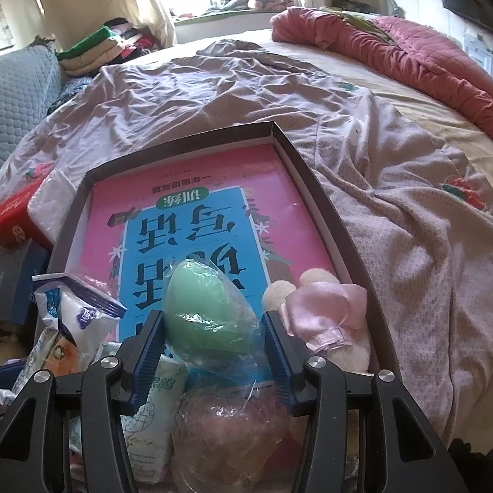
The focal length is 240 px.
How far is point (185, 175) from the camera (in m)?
0.238
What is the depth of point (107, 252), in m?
0.204
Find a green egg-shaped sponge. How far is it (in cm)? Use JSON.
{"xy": [208, 323], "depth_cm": 10.1}
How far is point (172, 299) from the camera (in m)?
0.112
